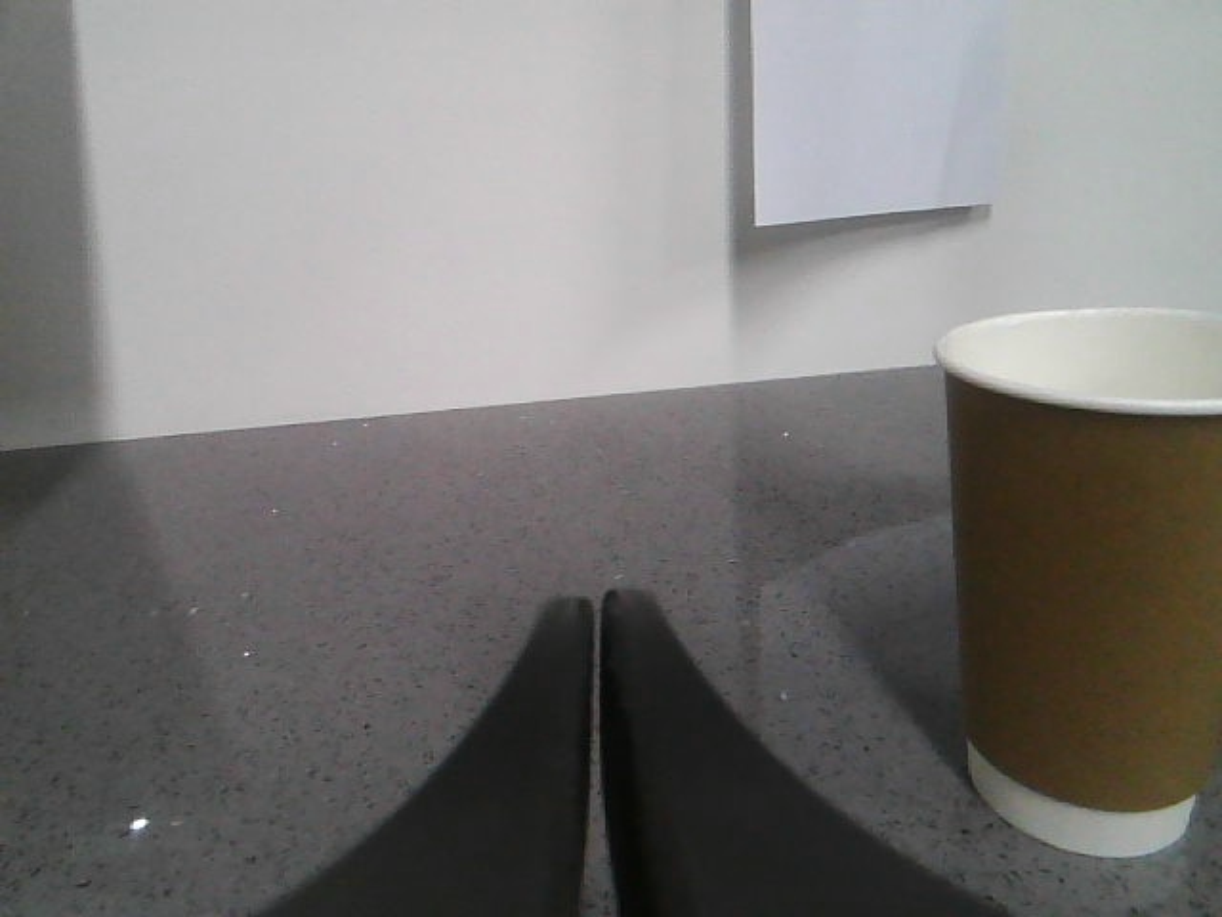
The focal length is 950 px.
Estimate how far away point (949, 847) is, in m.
0.25
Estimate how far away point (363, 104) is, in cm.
60.0
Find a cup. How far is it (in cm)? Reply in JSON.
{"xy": [1083, 411], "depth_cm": 21.3}
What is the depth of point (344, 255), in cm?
62.6
